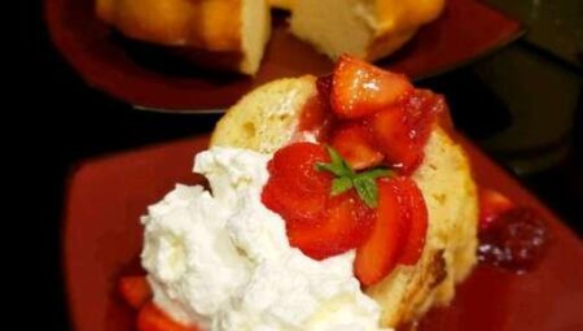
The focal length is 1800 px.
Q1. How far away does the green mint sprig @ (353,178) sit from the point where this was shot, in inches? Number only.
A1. 23.6

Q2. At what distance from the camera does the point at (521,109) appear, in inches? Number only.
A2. 30.4

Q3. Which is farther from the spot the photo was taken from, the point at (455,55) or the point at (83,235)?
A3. point at (455,55)

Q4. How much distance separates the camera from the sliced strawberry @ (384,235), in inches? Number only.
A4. 23.4

